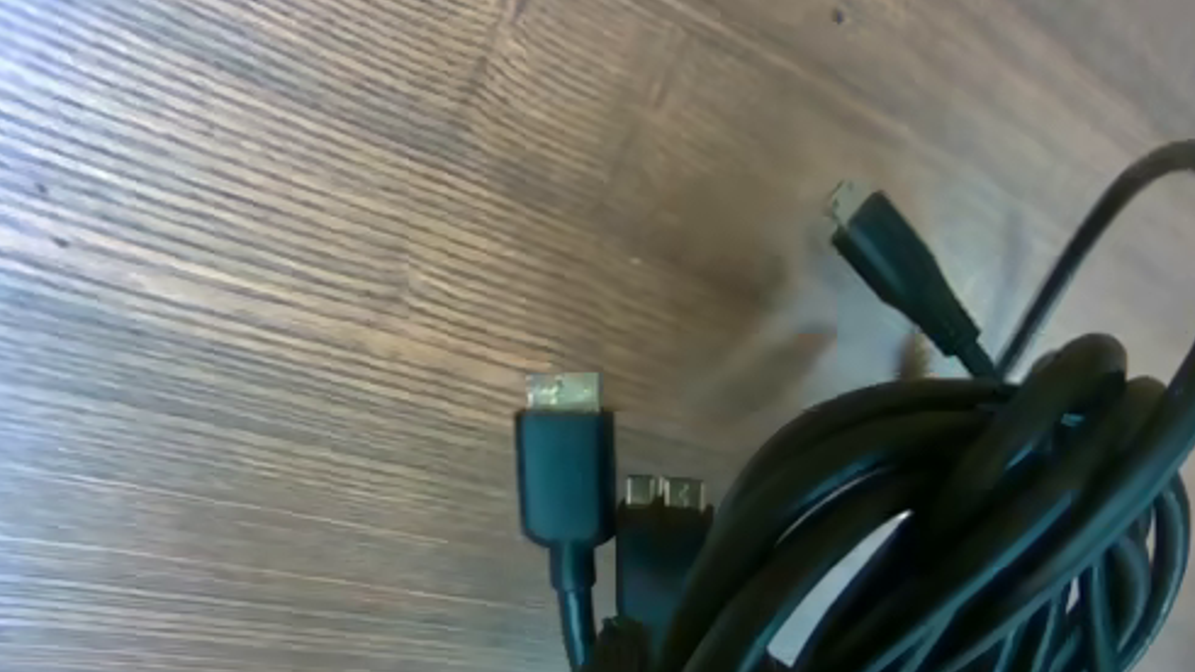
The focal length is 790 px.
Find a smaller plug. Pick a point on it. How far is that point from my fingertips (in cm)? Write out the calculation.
Where the fingertips would meet: pixel (675, 663), depth ≈ 9.5 cm
Smaller plug: pixel (891, 252), depth ≈ 17.1 cm
Ahead = object depth - fingertip depth = 17.1 - 9.5 = 7.6 cm
Right of the fingertips ≈ 4.6 cm
Down from the fingertips ≈ -6.2 cm
Total distance = √(ahead² + right² + down²) = √(7.6² + 4.6² + (-6.2)²) = 10.8 cm
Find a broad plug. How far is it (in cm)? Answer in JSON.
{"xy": [560, 454], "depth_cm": 13.6}
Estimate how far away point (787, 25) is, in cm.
18.9
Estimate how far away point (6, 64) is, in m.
0.13
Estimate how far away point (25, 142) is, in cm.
13.7
